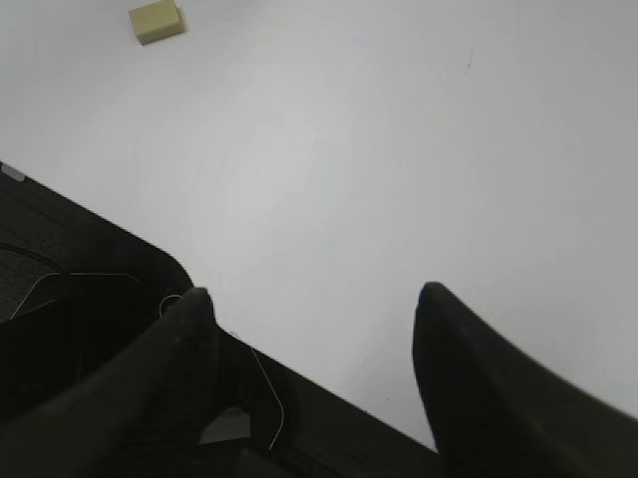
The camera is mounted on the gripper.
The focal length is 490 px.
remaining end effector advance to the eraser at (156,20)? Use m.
0.260 meters along the approach axis.
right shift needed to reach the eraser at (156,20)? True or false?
false
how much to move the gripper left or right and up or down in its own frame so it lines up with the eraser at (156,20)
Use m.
The gripper should go 0.102 meters left and 0.059 meters up.
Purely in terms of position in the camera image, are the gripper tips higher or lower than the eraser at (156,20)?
The gripper tips are lower in the camera image.
